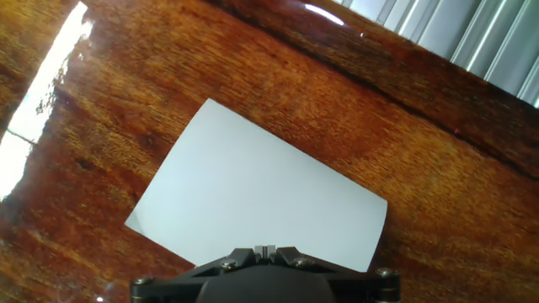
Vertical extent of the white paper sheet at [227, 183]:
5 cm
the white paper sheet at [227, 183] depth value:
35 cm
